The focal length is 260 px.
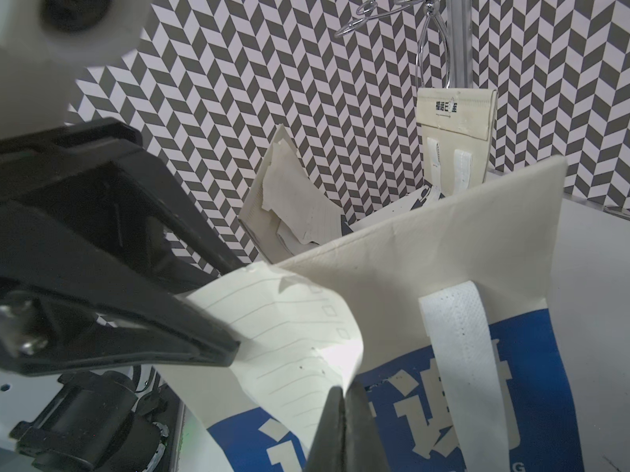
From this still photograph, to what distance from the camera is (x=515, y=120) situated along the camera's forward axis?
1.646ft

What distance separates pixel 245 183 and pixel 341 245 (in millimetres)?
471

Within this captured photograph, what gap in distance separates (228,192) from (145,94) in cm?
19.4

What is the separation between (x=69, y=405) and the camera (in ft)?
0.923

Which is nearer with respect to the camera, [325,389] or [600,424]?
[325,389]

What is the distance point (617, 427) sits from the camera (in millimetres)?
222

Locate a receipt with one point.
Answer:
(280, 327)

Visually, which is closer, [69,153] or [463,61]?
[69,153]

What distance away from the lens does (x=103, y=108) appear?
43.1 cm

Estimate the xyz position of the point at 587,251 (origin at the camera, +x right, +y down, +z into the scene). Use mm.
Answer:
(395, 20, 373)

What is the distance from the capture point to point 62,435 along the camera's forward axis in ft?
0.885

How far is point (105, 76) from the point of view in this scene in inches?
16.19

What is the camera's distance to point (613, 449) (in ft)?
0.699

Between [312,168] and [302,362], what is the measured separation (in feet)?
1.644

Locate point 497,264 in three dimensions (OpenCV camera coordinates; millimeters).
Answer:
(79, 11, 112)

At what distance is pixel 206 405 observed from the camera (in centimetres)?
13.3

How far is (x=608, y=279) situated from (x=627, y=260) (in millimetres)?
48

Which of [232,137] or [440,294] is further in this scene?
[232,137]

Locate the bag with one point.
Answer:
(507, 387)
